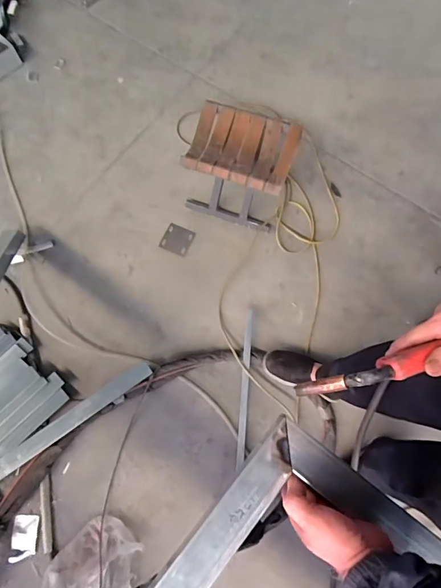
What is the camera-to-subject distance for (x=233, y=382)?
1.296 meters

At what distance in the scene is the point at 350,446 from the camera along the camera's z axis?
122.3 cm

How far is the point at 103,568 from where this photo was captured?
3.748 ft

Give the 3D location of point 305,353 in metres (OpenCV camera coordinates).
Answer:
(0.278, 0.196, 1.330)

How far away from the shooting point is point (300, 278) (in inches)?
56.00

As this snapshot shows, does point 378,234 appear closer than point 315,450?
No

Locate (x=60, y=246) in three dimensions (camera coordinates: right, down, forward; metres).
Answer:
(-0.582, -0.173, 1.472)

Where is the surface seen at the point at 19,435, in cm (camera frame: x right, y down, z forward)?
(-62.0, 43.5, 124.8)

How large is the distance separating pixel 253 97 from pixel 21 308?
125.9 centimetres

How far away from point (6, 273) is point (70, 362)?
42.0 centimetres

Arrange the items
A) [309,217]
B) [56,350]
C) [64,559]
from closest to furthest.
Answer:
[64,559] < [56,350] < [309,217]

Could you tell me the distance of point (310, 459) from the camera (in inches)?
20.07

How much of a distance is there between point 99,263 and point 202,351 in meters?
0.501

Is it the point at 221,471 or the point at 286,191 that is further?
the point at 286,191

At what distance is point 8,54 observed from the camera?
178.7 centimetres

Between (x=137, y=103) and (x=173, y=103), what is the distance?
156 mm

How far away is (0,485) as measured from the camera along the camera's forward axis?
4.086 ft

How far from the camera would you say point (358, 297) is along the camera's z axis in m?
1.414

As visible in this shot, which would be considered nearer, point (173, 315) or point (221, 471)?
point (221, 471)

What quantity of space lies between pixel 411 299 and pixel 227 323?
645mm

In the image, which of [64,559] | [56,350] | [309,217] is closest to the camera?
[64,559]

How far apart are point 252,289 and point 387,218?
0.578 metres

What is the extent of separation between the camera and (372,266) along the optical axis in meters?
1.447
